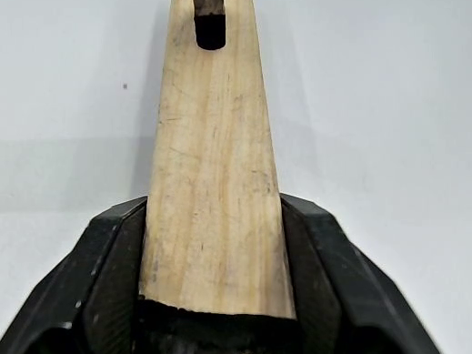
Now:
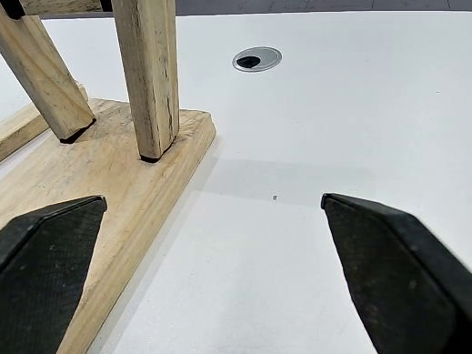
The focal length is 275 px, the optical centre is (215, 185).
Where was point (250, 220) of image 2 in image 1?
[90, 120]
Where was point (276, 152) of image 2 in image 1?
[119, 42]
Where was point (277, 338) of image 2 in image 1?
hidden
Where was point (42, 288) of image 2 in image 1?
on the gripper
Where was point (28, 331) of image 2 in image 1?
on the gripper
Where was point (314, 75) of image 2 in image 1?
out of view
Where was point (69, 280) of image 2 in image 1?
on the gripper
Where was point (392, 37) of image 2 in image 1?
out of view
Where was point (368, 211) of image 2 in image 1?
on the gripper
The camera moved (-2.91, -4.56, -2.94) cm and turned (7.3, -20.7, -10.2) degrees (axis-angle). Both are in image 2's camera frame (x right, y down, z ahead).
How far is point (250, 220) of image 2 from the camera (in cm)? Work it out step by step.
In image 1: (90, 120)
Lens distortion: small
With the camera's turn undone = (90, 120) rotated by (-7.3, 20.7, 10.2) degrees = (207, 150)
Shift in y = 150 - 220 = -70 px
Pixels from centre = 150 - 185 = -35 px
Depth = (focal length * move down - pixels from centre * move ahead) / shift = (275 * (-4.56) - (-35) * (-2.94)) / (-70) = (-1254 - 102.9) / (-70) = -1356.9 / (-70) = 19.4 cm
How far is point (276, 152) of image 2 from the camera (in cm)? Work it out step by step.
In image 1: (119, 42)
Lens distortion: small
With the camera's turn undone = (119, 42) rotated by (-7.3, 20.7, 10.2) degrees = (245, 84)
Shift in y = 84 - 152 = -68 px
Pixels from centre = 84 - 185 = -101 px
Depth = (focal length * move down - pixels from centre * move ahead) / shift = (275 * (-4.56) - (-101) * (-2.94)) / (-68) = (-1254 - 296.94) / (-68) = -1550.94 / (-68) = 22.8 cm
